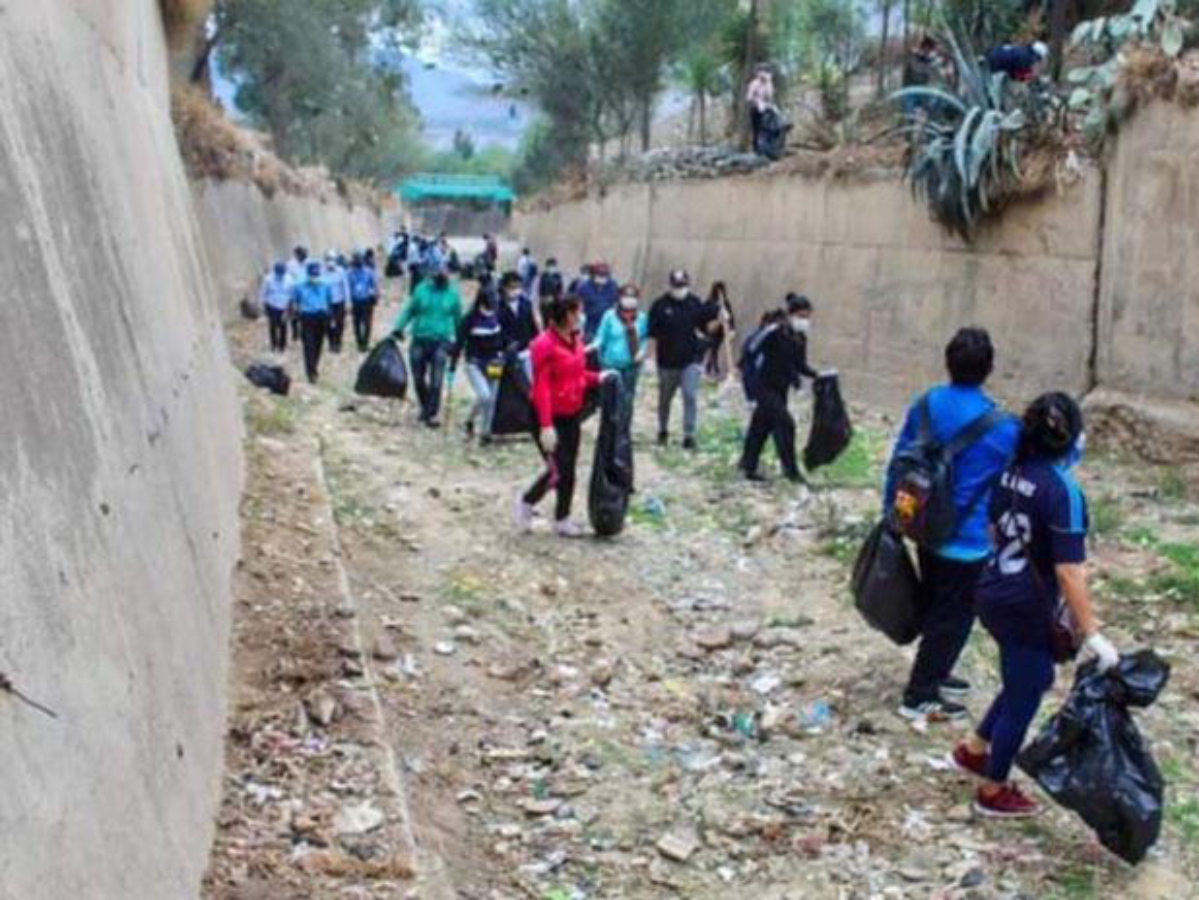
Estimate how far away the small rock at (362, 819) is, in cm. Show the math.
Edge pixels: (332, 827), (384, 812)
Actual size ≈ 15.9 cm
Size in the image = √((384 − 332)² + (827 − 812)²) = 54 px
Focal length ≈ 1300 px
Distance from the camera = focal length × actual size ÷ size in the image = 1300 × 15.9 ÷ 54 = 382.8 cm
